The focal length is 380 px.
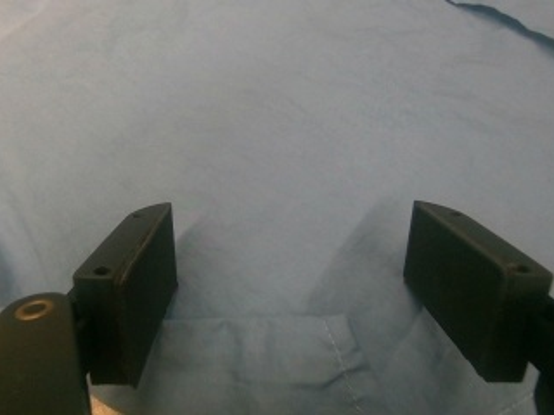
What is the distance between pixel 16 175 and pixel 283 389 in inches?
4.81

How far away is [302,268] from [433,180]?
6.6 cm

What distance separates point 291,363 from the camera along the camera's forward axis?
3.73 inches

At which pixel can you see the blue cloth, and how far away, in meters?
(293, 173), 0.145 meters

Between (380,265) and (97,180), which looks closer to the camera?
(380,265)

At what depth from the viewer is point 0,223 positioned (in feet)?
0.378

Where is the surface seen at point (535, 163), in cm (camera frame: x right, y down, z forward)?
(10.3, -1.8, 15.6)

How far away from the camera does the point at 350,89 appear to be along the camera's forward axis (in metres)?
0.170

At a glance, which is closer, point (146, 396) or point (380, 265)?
point (146, 396)

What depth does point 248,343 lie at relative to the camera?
0.318ft

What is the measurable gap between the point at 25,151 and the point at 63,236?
5.4 cm

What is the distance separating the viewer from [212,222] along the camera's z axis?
0.125 metres

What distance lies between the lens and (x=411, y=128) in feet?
0.538

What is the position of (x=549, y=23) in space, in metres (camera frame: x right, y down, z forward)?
(0.124, -0.084, 0.179)

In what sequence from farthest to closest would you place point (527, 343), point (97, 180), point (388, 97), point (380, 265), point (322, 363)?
point (388, 97)
point (97, 180)
point (380, 265)
point (322, 363)
point (527, 343)

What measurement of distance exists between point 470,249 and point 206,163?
96 millimetres

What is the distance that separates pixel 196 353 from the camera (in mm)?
96

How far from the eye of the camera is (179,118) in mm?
159
